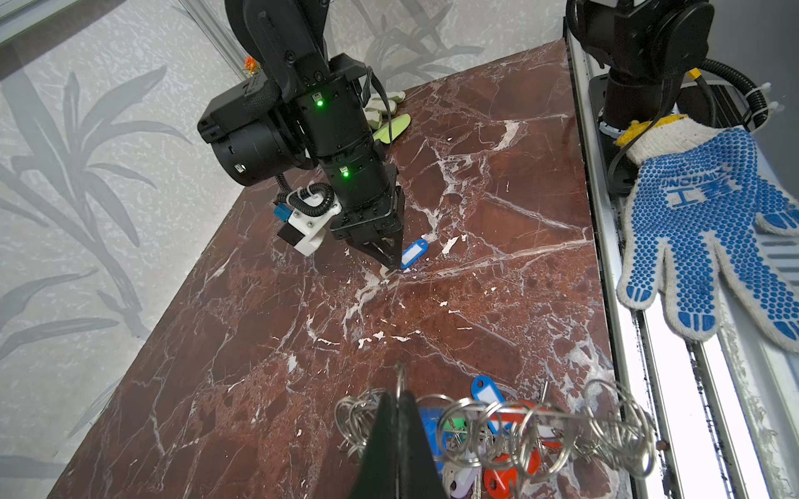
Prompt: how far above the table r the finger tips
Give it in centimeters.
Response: 18.6 cm.

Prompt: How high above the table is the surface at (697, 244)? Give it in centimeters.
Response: 1.6 cm.

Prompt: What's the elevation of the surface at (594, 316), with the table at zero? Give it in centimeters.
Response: 0.0 cm.

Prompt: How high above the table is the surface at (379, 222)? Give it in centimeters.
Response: 10.5 cm.

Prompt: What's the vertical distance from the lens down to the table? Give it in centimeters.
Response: 28.3 cm.

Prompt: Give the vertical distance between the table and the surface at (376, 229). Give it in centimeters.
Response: 9.9 cm.

